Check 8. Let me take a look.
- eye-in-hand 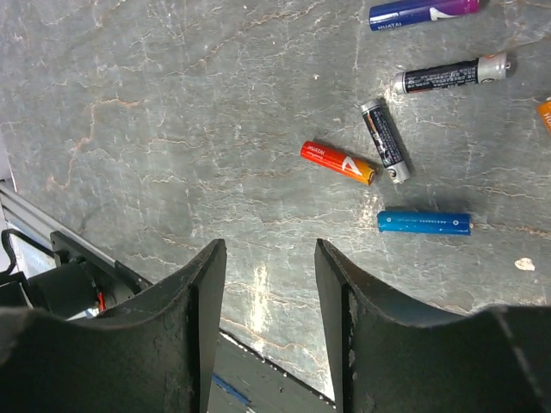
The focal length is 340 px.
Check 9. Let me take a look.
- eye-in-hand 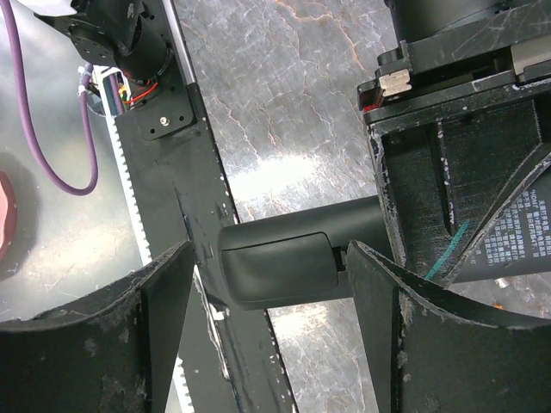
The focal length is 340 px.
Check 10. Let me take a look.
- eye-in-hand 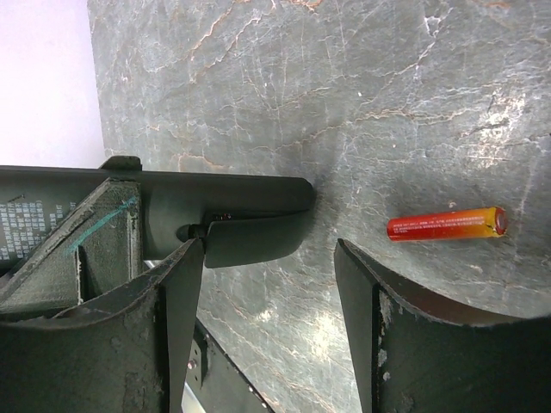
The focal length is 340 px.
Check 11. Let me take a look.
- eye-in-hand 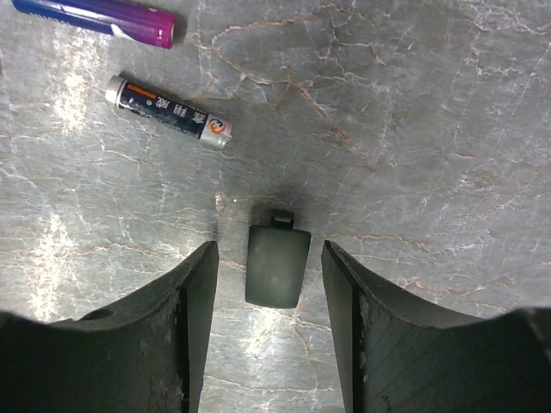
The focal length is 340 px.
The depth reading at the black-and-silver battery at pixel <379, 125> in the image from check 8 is 161 mm.
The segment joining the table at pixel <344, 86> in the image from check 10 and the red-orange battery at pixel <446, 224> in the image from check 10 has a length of 78 mm.
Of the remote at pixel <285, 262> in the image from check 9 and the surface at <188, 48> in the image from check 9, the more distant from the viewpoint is the surface at <188, 48> in the image from check 9.
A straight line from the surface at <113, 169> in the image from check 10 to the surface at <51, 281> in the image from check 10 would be 53 mm long.
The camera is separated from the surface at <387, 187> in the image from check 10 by 151 mm.
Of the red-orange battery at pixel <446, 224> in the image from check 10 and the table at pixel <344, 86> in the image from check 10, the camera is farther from the table.
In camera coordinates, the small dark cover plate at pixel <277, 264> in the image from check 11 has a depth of 156 mm.
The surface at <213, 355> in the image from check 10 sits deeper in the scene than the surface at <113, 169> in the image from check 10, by 198 mm.
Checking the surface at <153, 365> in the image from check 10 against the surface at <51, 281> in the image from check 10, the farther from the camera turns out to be the surface at <51, 281> in the image from check 10.
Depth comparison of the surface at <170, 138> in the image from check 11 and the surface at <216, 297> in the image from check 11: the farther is the surface at <216, 297> in the image from check 11.
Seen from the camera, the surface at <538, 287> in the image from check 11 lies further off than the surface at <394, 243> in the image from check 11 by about 34 mm.
